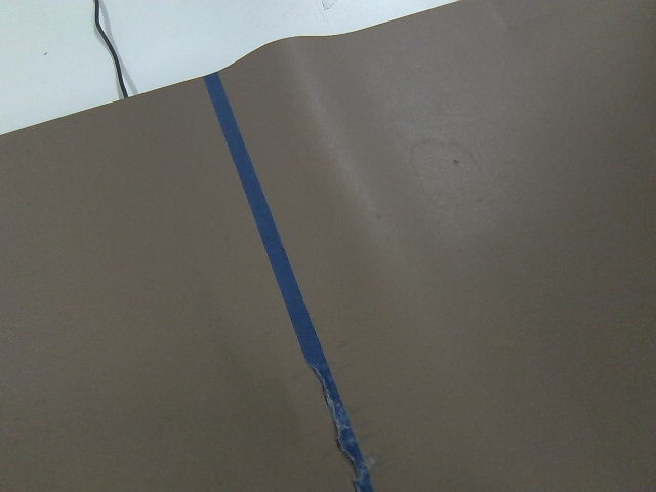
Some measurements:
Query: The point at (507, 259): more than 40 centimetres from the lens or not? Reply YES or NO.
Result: NO
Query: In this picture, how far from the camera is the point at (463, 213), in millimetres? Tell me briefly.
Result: Seen from the camera, the point at (463, 213) lies at a depth of 279 millimetres.
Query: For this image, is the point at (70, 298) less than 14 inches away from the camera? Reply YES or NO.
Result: YES
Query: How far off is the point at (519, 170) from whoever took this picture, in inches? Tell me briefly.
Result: The distance between the lens and the point at (519, 170) is 11.4 inches.
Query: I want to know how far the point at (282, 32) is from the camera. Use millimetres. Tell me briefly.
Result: In this image, the depth of the point at (282, 32) is roughly 461 millimetres.
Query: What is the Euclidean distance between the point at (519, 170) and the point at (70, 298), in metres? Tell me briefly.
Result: The straight-line distance between the point at (519, 170) and the point at (70, 298) is 0.269 metres.
